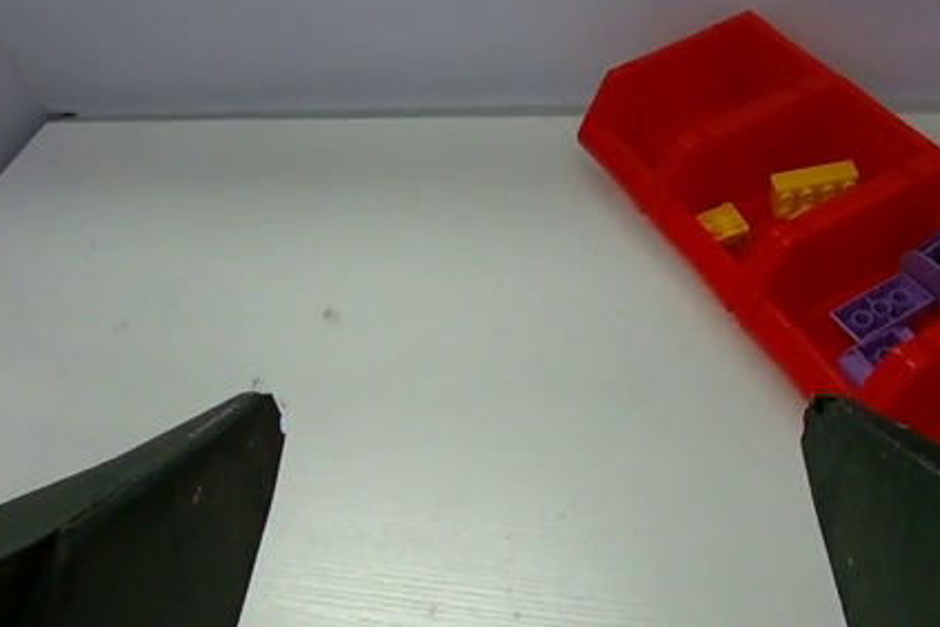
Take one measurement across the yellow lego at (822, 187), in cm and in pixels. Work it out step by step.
Actual span ≈ 6.5 cm
Edges: (772, 199), (856, 180)
Apparent span = √((856 − 772)² + (199 − 180)²) = 86 px
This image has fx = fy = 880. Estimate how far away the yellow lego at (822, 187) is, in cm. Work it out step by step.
Depth = focal length × actual span / apparent span = 880 × 6.5 / 86 = 66.5 cm
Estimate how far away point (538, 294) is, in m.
0.683
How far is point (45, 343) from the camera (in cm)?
75.3
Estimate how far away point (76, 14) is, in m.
0.933
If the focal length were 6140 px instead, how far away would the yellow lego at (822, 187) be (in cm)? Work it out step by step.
Depth = focal length × actual span / apparent span = 6140 × 6.5 / 86 = 464.1 cm
